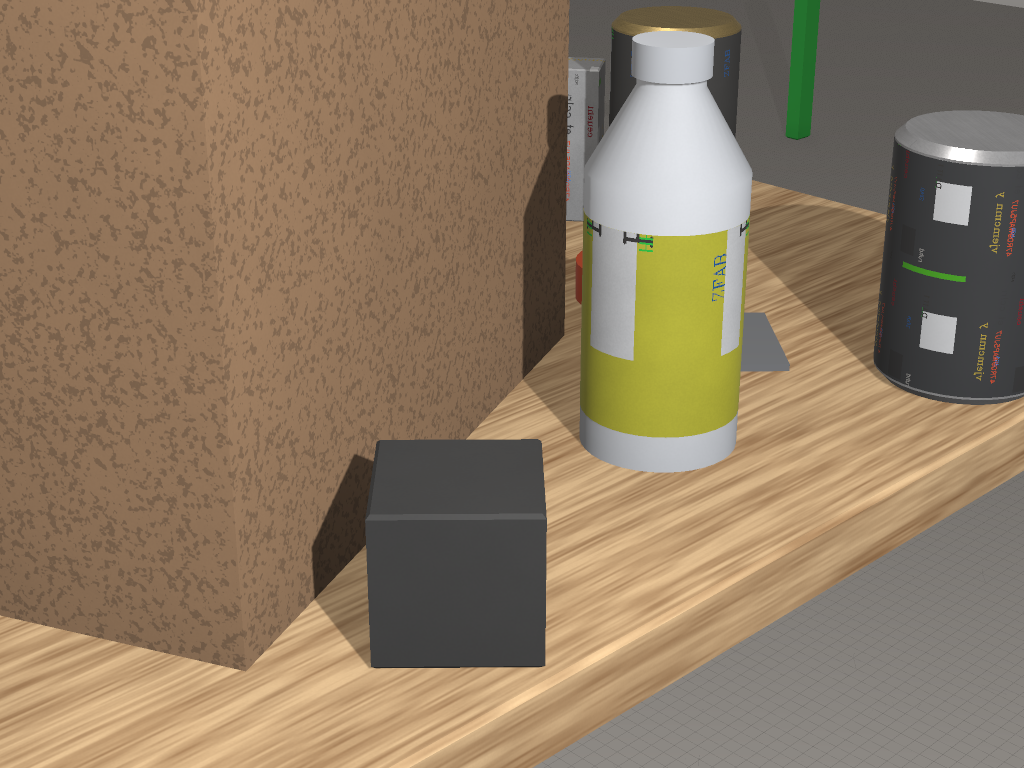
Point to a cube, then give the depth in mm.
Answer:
[457,554], 499 mm

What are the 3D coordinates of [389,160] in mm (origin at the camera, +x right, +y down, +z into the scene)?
(-41, -76, 560)

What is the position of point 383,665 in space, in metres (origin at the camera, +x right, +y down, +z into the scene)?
(-0.040, 0.087, 0.514)

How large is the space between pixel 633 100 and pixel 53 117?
0.228 meters

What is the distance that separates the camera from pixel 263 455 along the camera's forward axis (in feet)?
1.656

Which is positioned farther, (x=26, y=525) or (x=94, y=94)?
(x=26, y=525)

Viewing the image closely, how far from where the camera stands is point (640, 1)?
17.156ft

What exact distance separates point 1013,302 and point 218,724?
1.223 feet

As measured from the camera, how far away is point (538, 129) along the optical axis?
0.696 meters

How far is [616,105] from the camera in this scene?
33.35 inches

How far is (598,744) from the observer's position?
1643 mm

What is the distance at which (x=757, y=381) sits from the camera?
0.722m

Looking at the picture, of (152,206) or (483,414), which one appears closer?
(152,206)

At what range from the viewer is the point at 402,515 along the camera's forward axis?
0.494 meters

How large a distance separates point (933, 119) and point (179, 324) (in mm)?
369

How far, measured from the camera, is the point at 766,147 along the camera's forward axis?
12.010 ft

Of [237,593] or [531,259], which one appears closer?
[237,593]

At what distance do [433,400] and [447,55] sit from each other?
0.424 ft
